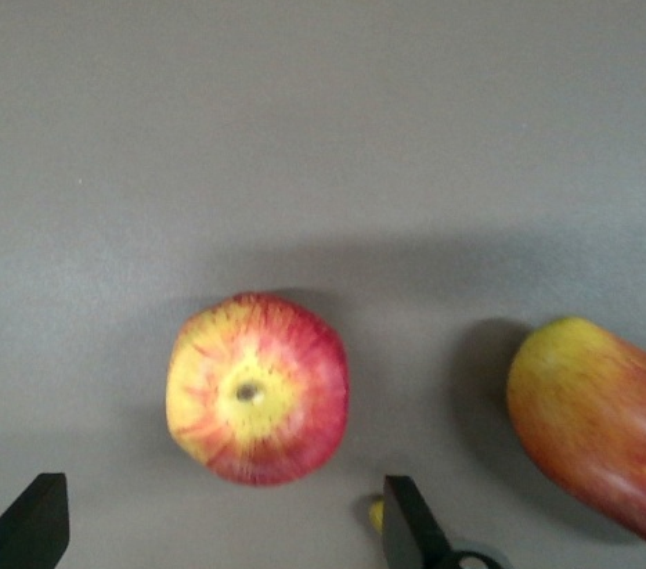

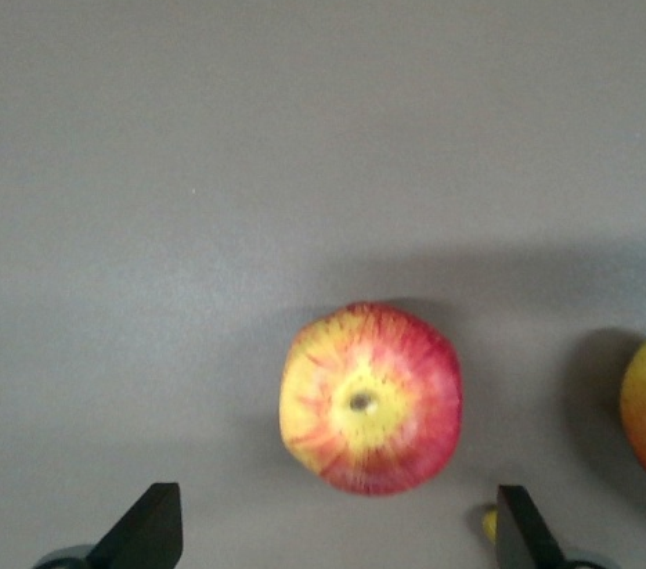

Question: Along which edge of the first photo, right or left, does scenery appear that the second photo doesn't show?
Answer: Right.

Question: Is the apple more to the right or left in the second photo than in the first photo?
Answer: Right.

